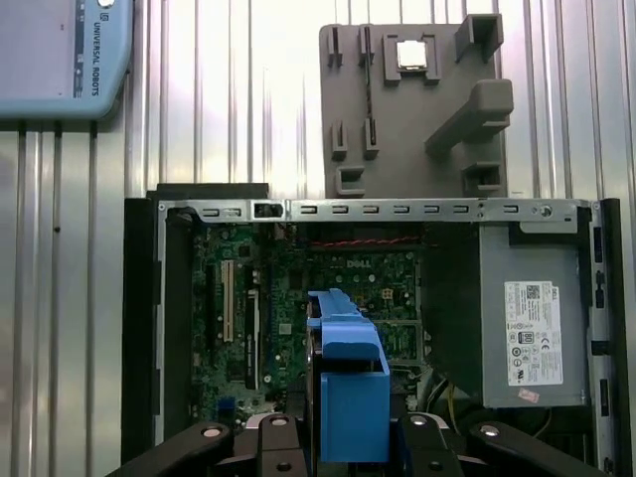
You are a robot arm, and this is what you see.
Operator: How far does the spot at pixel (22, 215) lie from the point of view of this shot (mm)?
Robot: 444 millimeters.
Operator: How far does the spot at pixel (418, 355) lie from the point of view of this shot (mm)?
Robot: 411 millimeters.
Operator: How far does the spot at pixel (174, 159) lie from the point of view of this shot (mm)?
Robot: 453 millimeters.
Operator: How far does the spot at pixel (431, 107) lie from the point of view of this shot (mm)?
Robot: 459 millimeters.
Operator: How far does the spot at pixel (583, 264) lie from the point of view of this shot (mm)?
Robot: 295 millimeters.
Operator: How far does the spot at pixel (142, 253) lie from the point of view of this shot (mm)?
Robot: 272 millimeters.
